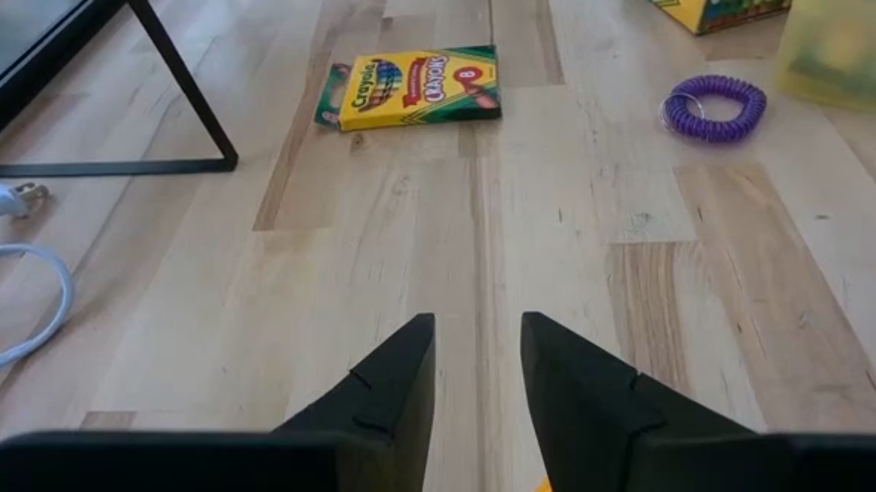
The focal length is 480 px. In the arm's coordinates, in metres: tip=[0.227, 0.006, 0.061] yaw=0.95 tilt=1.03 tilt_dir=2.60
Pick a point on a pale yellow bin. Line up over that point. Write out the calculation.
Pale yellow bin: at (844, 46)
Going straight down, the gripper lands at: (496, 438)
Error right in the picture ≈ 0.180 m
Error up in the picture ≈ 0.166 m
Picture right, in the arm's axes = (cos(yaw), sin(yaw)) = (cos(0.95), sin(0.95)) = (0.582, 0.813)
Picture up, in the arm's axes = (-sin(yaw), cos(yaw)) = (-0.813, 0.582)
Move = error right · picture right + error up · picture up = 0.180 · (0.582, 0.813) + 0.166 · (-0.813, 0.582) = (-0.030, 0.243) m
Goal = tip + move = (0.227, 0.006) + (-0.030, 0.243) = (0.197, 0.249) m
Distance to move = √((-0.030)² + 0.243²) = 0.245 m
Lined up before the move (within 0.02 m)? 0.245 ≥ 0.02, so no
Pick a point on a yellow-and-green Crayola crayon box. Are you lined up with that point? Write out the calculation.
Yellow-and-green Crayola crayon box: at (415, 86)
Going straight down, the gripper lands at: (496, 438)
Error right in the picture ≈ -0.035 m
Error up in the picture ≈ 0.212 m
Picture right, in the arm's axes = (cos(yaw), sin(yaw)) = (cos(0.95), sin(0.95)) = (0.582, 0.813)
Picture up, in the arm's axes = (-sin(yaw), cos(yaw)) = (-0.813, 0.582)
Move = error right · picture right + error up · picture up = -0.035 · (0.582, 0.813) + 0.212 · (-0.813, 0.582) = (-0.193, 0.095) m
Goal = tip + move = (0.227, 0.006) + (-0.193, 0.095) = (0.034, 0.101) m
Distance to move = √((-0.193)² + 0.095²) = 0.215 m
Lined up (within 0.02 m)? 0.215 ≥ 0.02, so no
